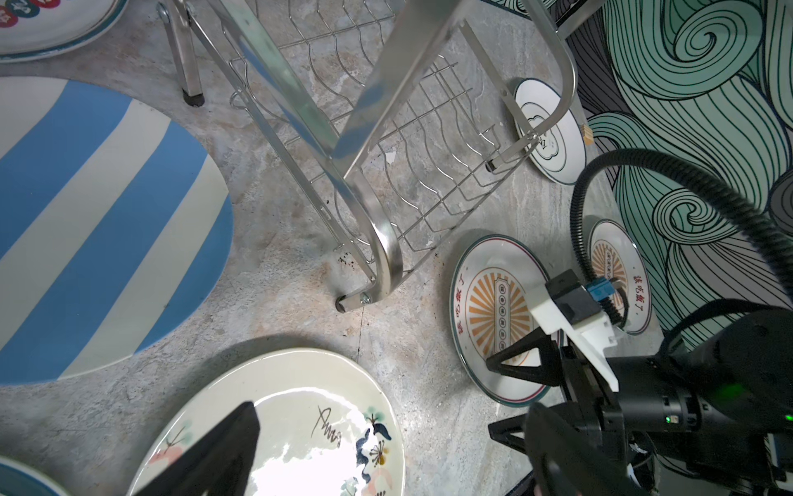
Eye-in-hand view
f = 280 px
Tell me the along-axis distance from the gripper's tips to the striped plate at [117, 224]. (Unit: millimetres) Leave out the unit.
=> 138
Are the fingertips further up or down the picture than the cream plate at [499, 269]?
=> down
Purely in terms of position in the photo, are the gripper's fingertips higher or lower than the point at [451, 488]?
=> higher
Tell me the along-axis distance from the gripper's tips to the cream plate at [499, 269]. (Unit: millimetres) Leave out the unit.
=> 281
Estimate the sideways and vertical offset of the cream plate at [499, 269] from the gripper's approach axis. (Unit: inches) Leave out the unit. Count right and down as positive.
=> 6.2, 4.2
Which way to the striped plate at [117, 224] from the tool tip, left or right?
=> left
